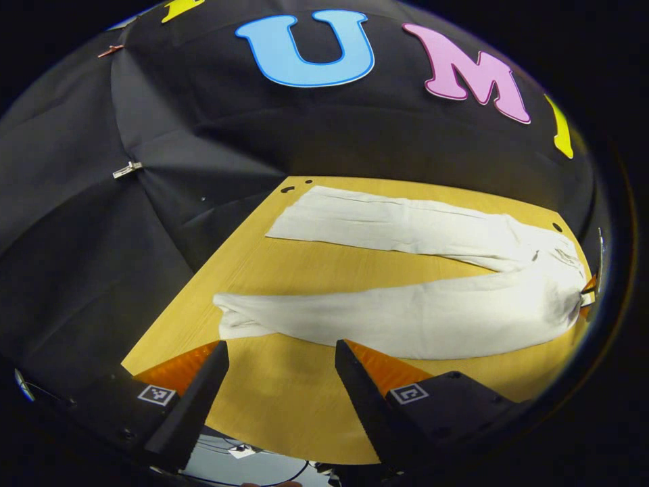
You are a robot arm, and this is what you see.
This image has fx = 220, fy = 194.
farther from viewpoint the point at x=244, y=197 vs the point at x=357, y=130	the point at x=244, y=197
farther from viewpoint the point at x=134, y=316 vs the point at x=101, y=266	the point at x=134, y=316
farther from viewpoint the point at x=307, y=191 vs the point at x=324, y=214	the point at x=307, y=191
